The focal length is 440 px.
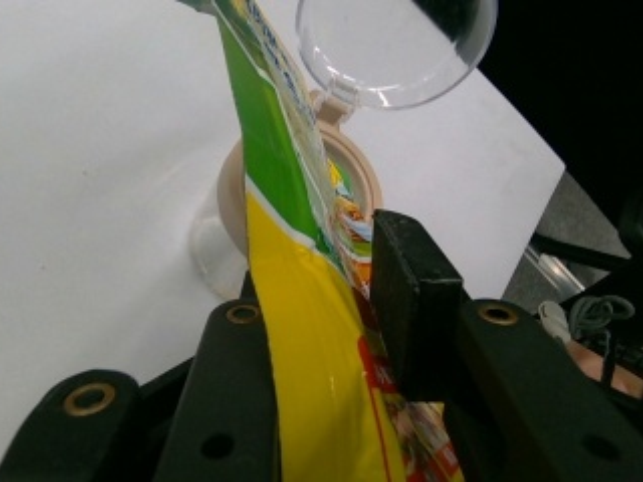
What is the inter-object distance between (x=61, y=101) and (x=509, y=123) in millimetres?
387

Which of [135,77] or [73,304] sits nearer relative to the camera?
[73,304]

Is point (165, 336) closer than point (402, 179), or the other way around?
point (165, 336)

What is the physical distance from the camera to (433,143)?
38.3 cm

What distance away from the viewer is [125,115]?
0.27m

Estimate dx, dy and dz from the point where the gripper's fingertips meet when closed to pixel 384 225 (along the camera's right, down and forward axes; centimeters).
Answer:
(0.9, -0.5, -1.6)

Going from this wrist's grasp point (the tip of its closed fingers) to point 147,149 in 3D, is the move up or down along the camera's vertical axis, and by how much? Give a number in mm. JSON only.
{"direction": "up", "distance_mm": 60}

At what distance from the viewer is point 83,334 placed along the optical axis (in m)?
0.23

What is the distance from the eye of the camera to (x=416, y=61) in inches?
7.81

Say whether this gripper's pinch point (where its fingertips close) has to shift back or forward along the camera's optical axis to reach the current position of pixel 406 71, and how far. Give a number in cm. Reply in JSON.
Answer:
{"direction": "forward", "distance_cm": 8.9}

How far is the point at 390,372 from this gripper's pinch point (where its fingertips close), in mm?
37

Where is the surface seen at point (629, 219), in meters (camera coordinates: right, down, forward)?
(0.255, -0.017, 0.372)

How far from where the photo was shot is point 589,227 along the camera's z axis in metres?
1.55

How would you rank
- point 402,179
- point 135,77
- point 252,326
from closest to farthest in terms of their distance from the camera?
point 252,326
point 135,77
point 402,179

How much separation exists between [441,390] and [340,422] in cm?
2.5

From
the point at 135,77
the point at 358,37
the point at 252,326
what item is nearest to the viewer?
the point at 252,326

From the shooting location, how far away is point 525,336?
0.07 metres

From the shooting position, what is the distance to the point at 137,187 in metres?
0.26

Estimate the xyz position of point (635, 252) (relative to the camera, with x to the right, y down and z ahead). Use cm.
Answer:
(25.9, 0.9, 37.1)

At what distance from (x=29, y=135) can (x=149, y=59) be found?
0.309 feet

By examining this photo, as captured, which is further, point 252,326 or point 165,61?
point 165,61

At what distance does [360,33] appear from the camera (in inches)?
7.65

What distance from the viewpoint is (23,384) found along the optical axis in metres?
0.21

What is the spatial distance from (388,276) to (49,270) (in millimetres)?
212

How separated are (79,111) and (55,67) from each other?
0.03 metres

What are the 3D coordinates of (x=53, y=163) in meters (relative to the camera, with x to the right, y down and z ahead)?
(-0.155, -0.045, 0.242)
